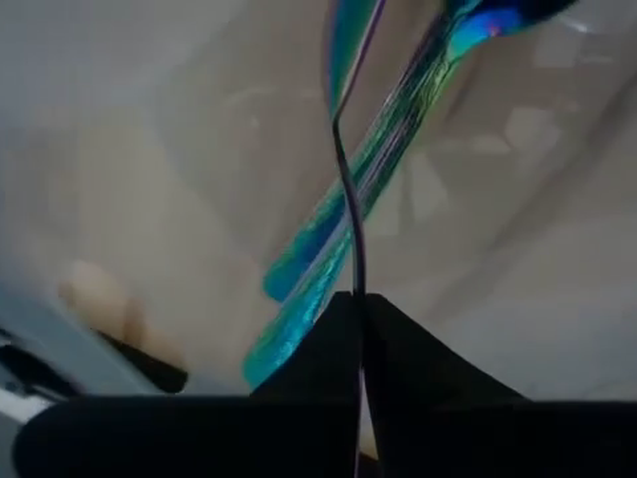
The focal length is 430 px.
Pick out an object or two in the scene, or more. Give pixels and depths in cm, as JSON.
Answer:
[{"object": "teal-handled iridescent spoon", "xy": [340, 230], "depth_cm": 16.5}]

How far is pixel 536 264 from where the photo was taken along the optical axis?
0.15 metres

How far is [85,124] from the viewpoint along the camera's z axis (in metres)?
0.17

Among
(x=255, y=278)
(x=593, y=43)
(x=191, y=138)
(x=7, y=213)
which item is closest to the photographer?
(x=593, y=43)

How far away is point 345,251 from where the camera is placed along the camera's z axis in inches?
6.64

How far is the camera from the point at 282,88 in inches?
5.55

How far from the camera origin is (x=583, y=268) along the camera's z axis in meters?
0.15

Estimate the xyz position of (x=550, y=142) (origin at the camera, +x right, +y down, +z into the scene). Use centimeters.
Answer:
(7.0, -2.9, 12.7)

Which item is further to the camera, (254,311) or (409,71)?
(254,311)

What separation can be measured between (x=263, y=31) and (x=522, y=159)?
3.52 inches

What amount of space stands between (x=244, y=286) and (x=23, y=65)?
122 millimetres

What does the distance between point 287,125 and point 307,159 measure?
0.045 ft

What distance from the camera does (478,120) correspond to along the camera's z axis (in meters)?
0.13

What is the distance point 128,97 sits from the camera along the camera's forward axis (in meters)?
0.16

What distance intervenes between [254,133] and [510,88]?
0.275 ft

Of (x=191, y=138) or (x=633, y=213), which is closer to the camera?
(x=633, y=213)

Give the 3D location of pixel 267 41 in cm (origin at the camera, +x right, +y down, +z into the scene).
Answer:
(-1.6, -6.1, 13.4)

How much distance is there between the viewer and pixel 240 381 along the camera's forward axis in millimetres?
245
